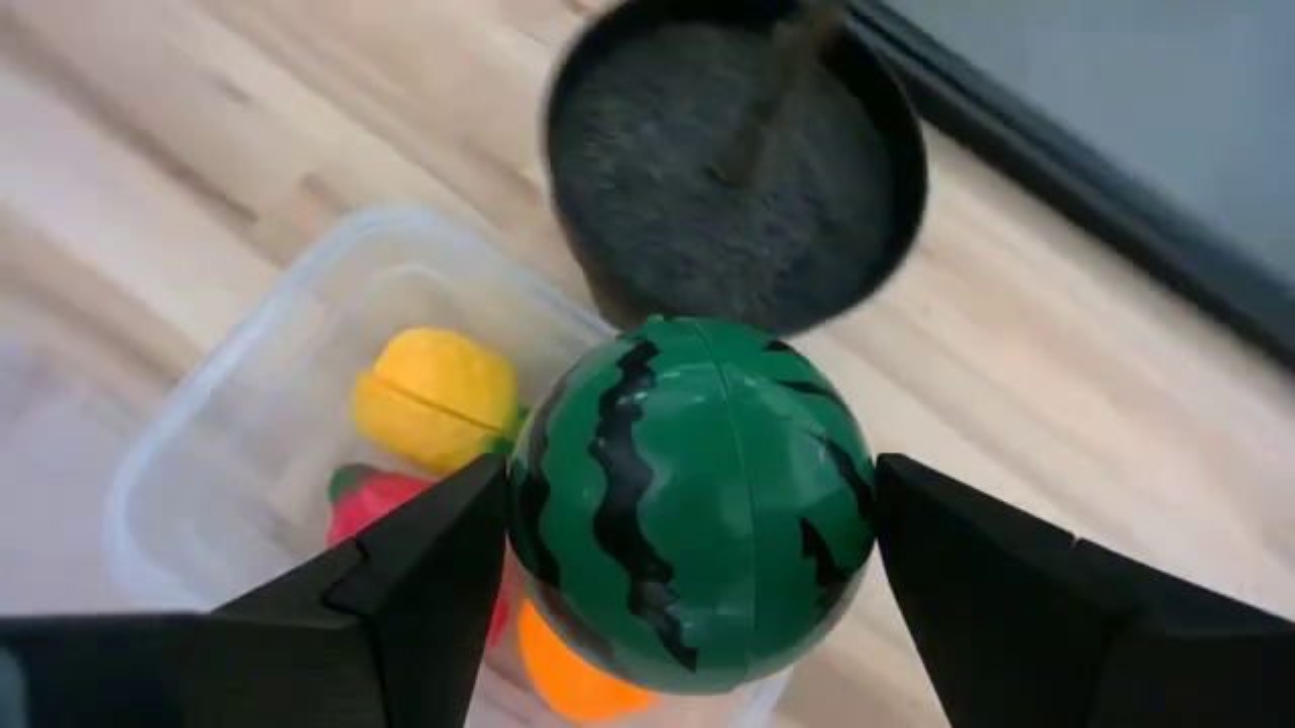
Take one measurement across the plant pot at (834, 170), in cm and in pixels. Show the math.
Actual size ≈ 12.4 cm
Opposite edges: (549, 167), (925, 167)
Apparent size = 925 - 549 = 376 px
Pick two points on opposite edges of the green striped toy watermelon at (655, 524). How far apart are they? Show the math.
Actual size ≈ 5.5 cm
Opposite edges: (533, 588), (855, 421)
Apparent size = √((855 - 533)² + (588 - 421)²) = 363 px
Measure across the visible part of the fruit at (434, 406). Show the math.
Actual size ≈ 4.6 cm
Opposite edges: (409, 457), (469, 338)
Apparent size = √((469 - 409)² + (457 - 338)²) = 133 px
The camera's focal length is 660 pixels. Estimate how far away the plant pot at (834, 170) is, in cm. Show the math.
Distance from the camera = focal length × actual size / apparent size = 660 × 12.4 / 376 = 21.8 cm
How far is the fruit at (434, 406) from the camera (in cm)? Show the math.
Distance from the camera = focal length × actual size / apparent size = 660 × 4.6 / 133 = 22.8 cm
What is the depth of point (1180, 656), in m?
0.05
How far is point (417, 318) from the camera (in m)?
0.27
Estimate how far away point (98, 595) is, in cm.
22.6
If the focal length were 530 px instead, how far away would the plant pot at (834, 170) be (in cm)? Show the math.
Distance from the camera = focal length × actual size / apparent size = 530 × 12.4 / 376 = 17.5 cm
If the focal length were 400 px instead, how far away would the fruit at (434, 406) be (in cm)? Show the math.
Distance from the camera = focal length × actual size / apparent size = 400 × 4.6 / 133 = 13.8 cm
